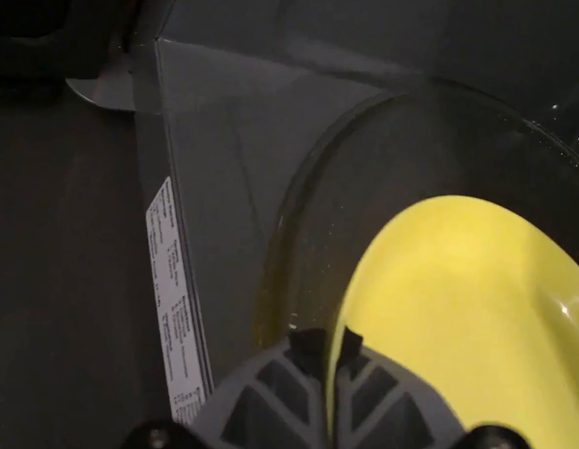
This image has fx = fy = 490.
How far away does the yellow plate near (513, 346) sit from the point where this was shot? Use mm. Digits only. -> 184
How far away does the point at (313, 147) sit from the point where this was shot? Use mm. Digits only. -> 184
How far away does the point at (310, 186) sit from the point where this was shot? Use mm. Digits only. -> 168
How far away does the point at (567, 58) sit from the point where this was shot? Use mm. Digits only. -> 262
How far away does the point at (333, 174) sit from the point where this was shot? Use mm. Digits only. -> 176
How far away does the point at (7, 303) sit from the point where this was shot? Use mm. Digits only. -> 155
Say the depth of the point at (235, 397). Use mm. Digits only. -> 92
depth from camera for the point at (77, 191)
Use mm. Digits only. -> 183
